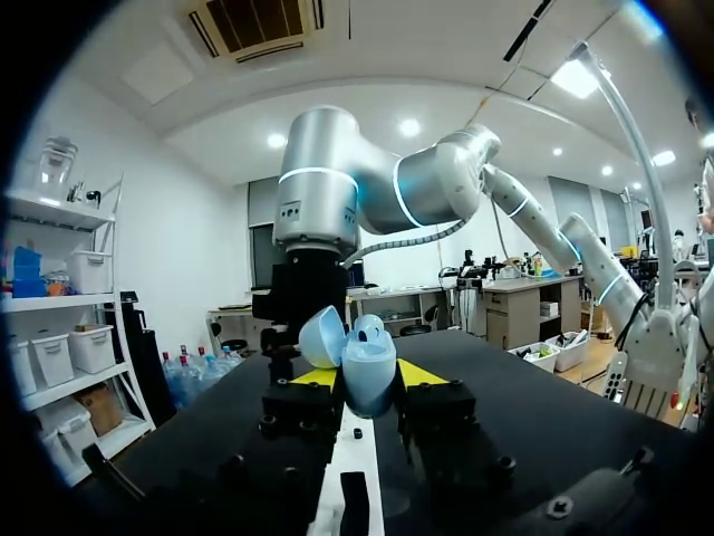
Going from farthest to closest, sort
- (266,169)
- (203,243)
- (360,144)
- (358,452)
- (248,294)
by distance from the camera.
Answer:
(248,294), (266,169), (203,243), (360,144), (358,452)

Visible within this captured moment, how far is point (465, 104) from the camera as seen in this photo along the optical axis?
1.651 meters

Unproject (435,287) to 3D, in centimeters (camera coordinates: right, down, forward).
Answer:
(74.1, 16.3, 250.2)

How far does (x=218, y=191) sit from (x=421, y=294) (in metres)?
2.931

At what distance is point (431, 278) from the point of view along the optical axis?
3009mm

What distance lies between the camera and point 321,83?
1381 millimetres

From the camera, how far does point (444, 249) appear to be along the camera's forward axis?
119.14 inches

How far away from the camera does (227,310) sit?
2.177 m

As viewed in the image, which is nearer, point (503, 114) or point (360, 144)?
point (360, 144)

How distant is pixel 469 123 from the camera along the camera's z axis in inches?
77.05

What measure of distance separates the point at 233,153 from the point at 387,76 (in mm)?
1811

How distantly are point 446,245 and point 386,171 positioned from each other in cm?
294.7

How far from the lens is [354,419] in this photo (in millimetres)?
290

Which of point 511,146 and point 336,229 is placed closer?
point 336,229

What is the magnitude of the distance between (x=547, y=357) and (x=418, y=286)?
1924 millimetres

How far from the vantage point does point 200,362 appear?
1381mm

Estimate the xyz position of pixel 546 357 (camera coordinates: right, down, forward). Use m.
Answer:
(1.227, 0.587, 1.196)
